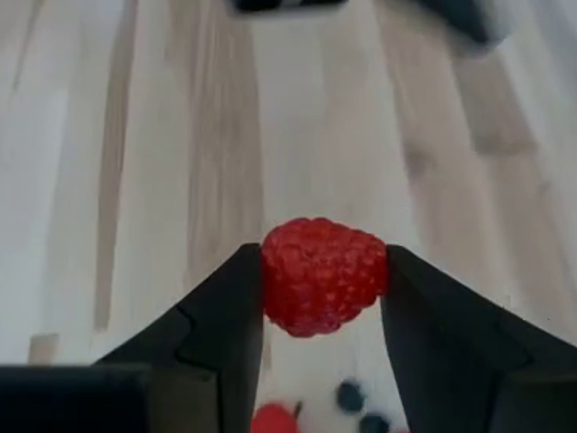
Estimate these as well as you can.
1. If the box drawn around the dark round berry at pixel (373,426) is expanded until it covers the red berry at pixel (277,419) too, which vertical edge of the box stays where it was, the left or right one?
Right.
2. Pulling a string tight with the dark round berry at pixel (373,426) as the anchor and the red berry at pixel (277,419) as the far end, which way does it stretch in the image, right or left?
Left.
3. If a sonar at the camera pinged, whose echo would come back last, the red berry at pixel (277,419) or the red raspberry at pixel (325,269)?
The red berry.
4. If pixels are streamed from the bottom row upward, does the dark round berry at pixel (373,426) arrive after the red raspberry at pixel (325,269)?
No.
